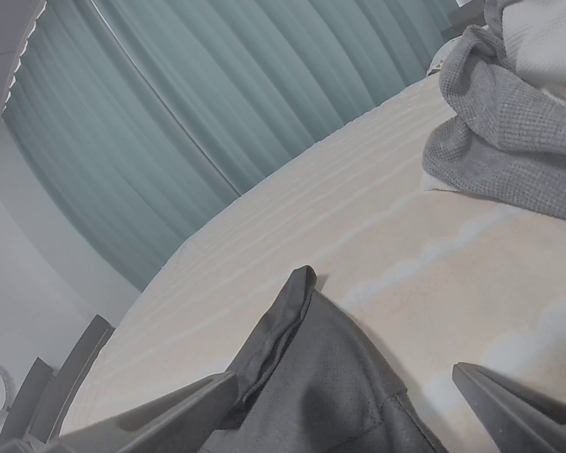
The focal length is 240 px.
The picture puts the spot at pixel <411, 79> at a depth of 1.1 m.
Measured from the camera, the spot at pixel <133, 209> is 1.9 m away.
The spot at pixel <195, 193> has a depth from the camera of 1.7 m.
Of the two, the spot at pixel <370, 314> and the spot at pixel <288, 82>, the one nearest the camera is the spot at pixel <370, 314>.
